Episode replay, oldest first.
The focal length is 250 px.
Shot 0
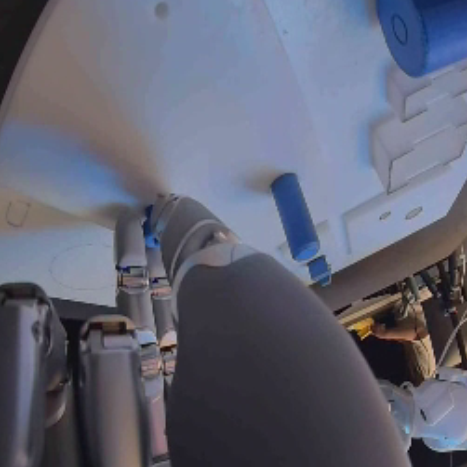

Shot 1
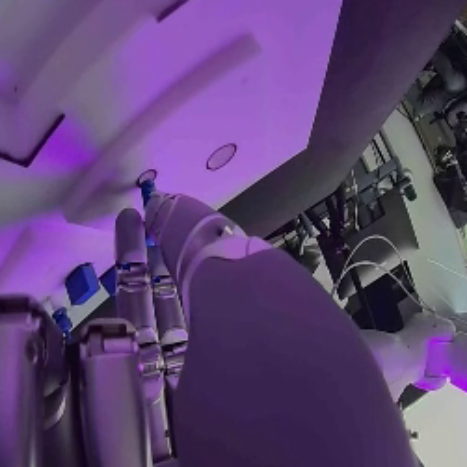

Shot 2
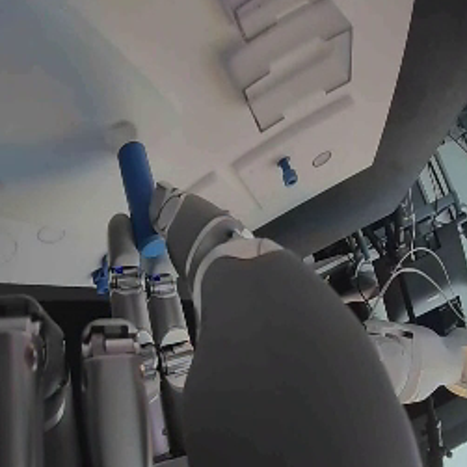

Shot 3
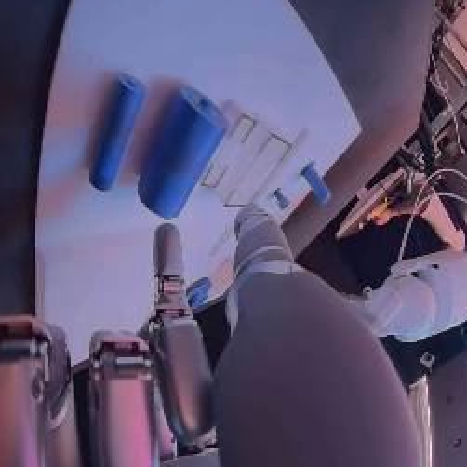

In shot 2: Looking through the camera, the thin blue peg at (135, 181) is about 142 millimetres away.
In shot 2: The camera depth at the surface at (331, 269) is 1770 millimetres.
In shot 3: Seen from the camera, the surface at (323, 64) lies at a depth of 194 millimetres.
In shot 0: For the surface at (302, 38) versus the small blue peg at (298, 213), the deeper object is the small blue peg at (298, 213).
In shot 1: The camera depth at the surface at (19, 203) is 88 millimetres.
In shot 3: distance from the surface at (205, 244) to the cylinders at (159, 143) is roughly 175 millimetres
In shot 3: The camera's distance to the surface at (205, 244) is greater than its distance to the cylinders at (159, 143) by 167 millimetres.
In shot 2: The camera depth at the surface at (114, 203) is 194 millimetres.
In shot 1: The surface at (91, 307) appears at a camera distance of 267 millimetres.
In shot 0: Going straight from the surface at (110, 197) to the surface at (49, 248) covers 62 millimetres.
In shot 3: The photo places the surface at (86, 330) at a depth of 248 millimetres.
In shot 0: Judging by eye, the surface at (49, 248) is 142 millimetres from the camera.
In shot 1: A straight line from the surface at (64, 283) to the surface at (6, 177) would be 106 millimetres long.
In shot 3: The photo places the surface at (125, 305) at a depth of 273 millimetres.
